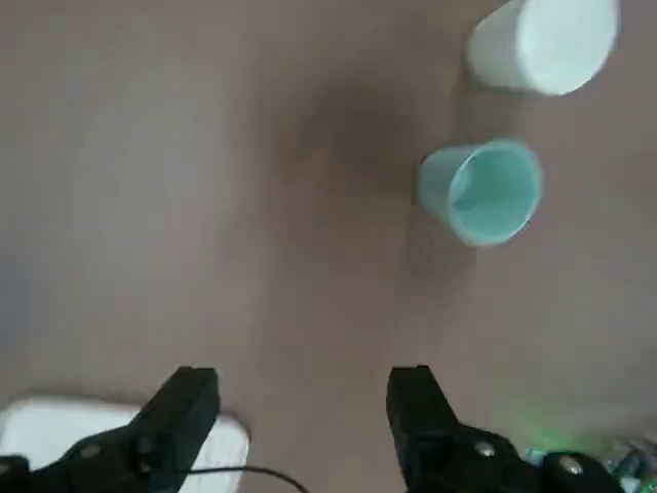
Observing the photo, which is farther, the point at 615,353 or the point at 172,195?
the point at 615,353

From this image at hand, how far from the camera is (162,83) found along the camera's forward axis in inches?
11.62

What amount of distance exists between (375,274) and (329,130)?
14.2cm

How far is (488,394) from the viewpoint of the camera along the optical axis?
0.468 metres

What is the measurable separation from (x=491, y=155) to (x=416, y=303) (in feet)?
0.539

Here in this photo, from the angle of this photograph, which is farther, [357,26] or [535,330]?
[535,330]

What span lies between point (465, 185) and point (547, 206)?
10.9cm

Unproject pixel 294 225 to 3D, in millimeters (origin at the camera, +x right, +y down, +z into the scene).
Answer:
(-33, -22, 352)

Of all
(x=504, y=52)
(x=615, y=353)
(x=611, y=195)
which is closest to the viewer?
(x=504, y=52)

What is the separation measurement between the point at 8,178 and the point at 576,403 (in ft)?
2.122

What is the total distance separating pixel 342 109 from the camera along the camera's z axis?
1.087ft

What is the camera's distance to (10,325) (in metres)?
0.322

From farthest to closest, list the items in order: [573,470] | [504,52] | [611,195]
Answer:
[611,195] > [504,52] > [573,470]

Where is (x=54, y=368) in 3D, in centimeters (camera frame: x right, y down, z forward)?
(-23.9, 10.2, 34.0)

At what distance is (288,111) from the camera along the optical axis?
12.68 inches

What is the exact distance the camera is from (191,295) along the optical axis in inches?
13.75

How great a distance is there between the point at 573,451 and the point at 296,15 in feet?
2.033

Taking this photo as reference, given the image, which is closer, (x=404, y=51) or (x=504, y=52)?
(x=504, y=52)

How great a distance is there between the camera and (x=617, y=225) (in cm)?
43.8

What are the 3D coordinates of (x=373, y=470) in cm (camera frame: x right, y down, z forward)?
(4.9, 25.8, 46.2)

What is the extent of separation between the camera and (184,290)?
13.64 inches

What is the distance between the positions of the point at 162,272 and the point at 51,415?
166 millimetres

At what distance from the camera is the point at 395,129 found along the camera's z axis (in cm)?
34.7
